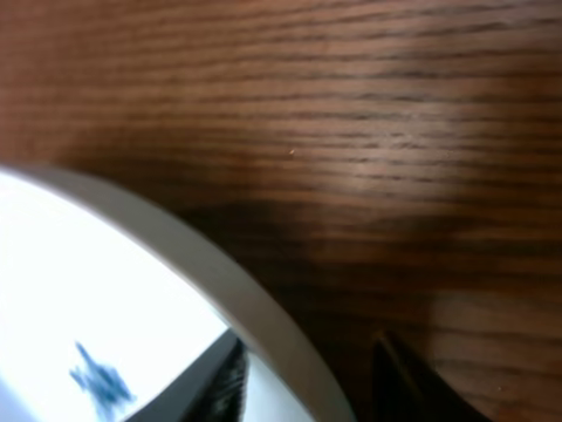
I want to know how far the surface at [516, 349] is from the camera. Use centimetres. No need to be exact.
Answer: 10 centimetres
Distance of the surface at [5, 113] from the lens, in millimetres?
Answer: 157 millimetres
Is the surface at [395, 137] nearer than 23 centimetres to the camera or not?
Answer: yes
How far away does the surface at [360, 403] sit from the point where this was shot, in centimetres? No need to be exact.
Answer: 12 centimetres
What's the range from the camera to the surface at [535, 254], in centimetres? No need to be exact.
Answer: 9 centimetres
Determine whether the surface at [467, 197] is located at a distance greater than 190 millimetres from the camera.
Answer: no
